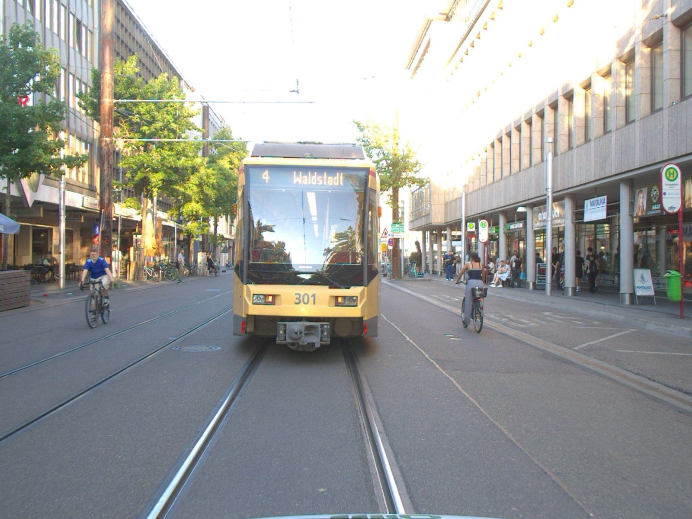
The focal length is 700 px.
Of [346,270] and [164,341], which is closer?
[346,270]

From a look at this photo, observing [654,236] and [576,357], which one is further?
[654,236]

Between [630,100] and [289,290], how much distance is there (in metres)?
16.6

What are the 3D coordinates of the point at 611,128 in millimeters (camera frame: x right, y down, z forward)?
(9040, -4247, 23683)

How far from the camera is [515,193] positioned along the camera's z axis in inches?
1322

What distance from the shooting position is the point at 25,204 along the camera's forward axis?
96.0 feet

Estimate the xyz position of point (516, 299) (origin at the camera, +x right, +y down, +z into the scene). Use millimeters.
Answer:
(6466, 1432, 26527)

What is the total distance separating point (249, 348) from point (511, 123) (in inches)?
1014

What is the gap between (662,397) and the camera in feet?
27.7

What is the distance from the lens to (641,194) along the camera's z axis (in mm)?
21312

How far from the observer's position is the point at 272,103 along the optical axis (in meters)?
28.8

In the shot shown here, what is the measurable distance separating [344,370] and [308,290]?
3.87 ft

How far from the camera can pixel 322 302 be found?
9934 mm

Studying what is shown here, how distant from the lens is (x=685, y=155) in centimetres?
1811

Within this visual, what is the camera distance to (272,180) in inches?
419

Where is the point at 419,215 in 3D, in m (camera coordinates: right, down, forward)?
(6.55, -3.76, 62.17)

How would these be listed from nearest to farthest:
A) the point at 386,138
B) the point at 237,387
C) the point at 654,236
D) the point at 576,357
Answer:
the point at 237,387, the point at 576,357, the point at 654,236, the point at 386,138

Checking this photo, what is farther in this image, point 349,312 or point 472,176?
point 472,176

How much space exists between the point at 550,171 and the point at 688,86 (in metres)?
8.83

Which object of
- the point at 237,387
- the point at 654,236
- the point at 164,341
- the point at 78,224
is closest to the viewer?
the point at 237,387

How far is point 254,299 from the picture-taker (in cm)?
1003

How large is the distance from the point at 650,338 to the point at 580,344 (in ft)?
5.17

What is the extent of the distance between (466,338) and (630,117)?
1194 centimetres
